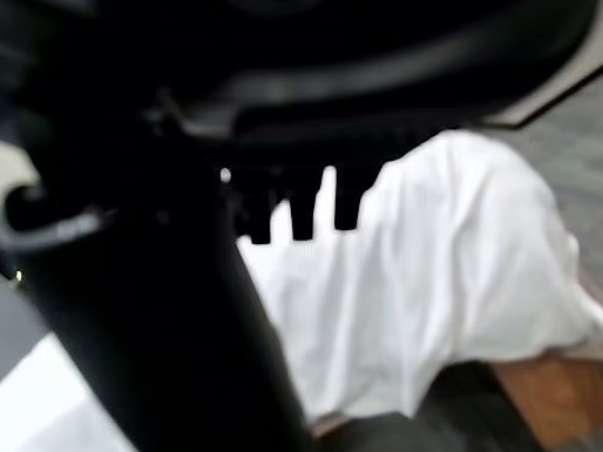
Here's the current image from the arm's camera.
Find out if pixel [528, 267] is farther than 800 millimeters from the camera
no
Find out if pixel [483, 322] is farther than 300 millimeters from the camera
yes
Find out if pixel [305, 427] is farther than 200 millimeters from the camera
no
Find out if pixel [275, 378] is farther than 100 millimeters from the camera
no
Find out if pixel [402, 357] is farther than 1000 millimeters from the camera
no
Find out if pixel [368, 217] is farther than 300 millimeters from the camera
yes
